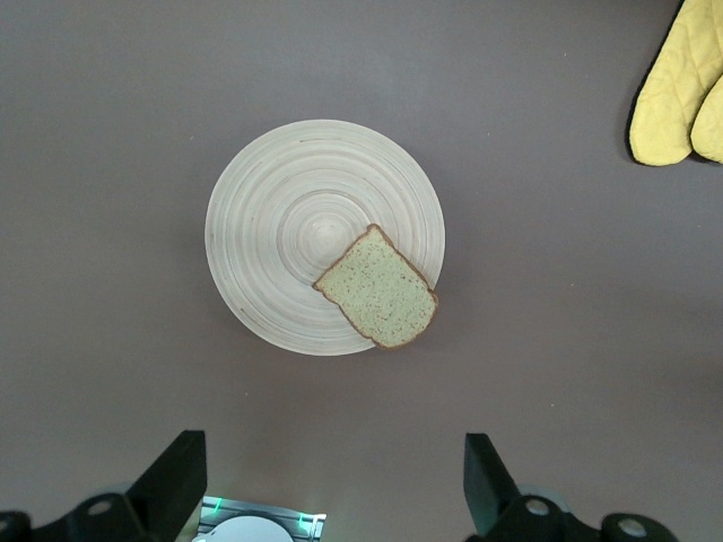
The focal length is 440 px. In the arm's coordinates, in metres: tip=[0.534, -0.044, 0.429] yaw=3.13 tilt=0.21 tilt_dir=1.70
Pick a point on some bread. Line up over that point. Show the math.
Bread: at (377, 288)
Going straight down, the gripper lands at: (346, 228)
Gap right in the image ≈ 0.038 m
Gap up in the image ≈ -0.072 m
Image right, in the arm's axes = (cos(yaw), sin(yaw)) = (cos(3.13), sin(3.13)) = (-1.000, 0.012)
Image up, in the arm's axes = (-sin(yaw), cos(yaw)) = (-0.012, -1.000)
Move = gap right × image right + gap up × image up = 0.038 × (-1.000, 0.012) + (-0.072) × (-0.012, -1.000) = (-0.037, 0.072) m
Target = tip + move = (0.534, -0.044) + (-0.037, 0.072) = (0.497, 0.028) m
Length of the move = √((-0.037)² + 0.072²) = 0.081 m
Lined up already (within 0.02 m)? 0.081 ≥ 0.02, so no
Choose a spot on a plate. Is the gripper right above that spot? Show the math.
Plate: at (305, 189)
Going straight down, the gripper lands at: (346, 228)
Gap right in the image ≈ -0.050 m
Gap up in the image ≈ 0.052 m
Image right, in the arm's axes = (cos(yaw), sin(yaw)) = (cos(3.13), sin(3.13)) = (-1.000, 0.012)
Image up, in the arm's axes = (-sin(yaw), cos(yaw)) = (-0.012, -1.000)
Move = gap right × image right + gap up × image up = -0.050 × (-1.000, 0.012) + 0.052 × (-0.012, -1.000) = (0.049, -0.053) m
Target = tip + move = (0.534, -0.044) + (0.049, -0.053) = (0.583, -0.097) m
Length of the move = √(0.049² + (-0.053)²) = 0.072 m
Lined up (within 0.02 m)? 0.072 ≥ 0.02, so no
